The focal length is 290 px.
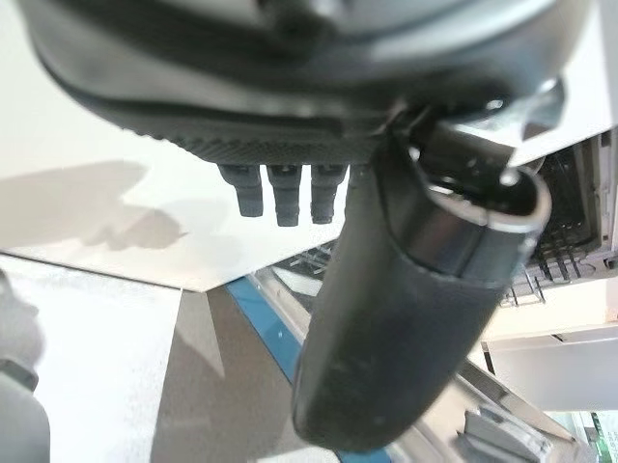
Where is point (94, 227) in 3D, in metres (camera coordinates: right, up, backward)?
(-0.327, 0.024, -0.423)

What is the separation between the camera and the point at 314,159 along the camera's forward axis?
0.077m

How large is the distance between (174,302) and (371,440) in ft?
2.484

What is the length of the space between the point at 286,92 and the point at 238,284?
1.945ft

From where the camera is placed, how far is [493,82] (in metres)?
0.055

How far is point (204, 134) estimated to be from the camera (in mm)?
65

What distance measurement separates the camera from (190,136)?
0.220 feet

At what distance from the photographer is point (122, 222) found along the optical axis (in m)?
0.409

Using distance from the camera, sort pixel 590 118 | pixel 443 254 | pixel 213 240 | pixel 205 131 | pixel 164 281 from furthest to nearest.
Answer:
1. pixel 164 281
2. pixel 213 240
3. pixel 590 118
4. pixel 205 131
5. pixel 443 254

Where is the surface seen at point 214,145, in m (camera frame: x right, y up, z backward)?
(-0.026, 0.024, -0.071)

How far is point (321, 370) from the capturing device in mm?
62

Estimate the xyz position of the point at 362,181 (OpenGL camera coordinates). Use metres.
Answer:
(0.008, 0.012, -0.058)

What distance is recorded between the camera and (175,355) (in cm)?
69.0

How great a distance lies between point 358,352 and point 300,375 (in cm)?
2.6

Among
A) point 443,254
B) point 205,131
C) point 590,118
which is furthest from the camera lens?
point 590,118

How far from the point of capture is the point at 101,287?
0.621 metres

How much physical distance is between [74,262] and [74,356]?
17.9cm

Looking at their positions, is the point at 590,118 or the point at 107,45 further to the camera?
the point at 590,118

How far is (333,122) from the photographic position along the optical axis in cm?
6.1

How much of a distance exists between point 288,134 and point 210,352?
2.607ft

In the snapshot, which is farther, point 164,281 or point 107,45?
point 164,281

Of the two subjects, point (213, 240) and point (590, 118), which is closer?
point (590, 118)

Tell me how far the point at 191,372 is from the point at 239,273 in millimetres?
289
